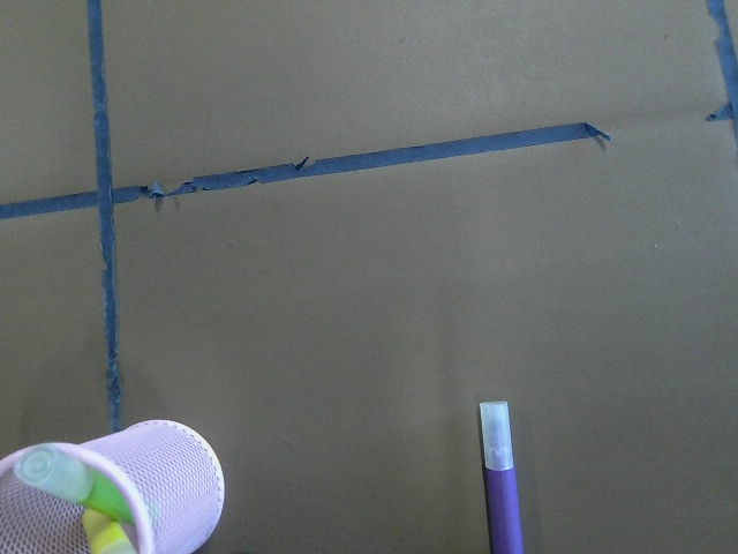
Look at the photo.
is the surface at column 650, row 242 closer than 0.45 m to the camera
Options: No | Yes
Yes
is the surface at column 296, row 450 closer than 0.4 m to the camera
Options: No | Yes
Yes
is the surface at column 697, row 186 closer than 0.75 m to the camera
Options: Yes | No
Yes
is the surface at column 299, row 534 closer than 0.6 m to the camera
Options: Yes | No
Yes
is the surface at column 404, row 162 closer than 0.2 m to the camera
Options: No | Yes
No
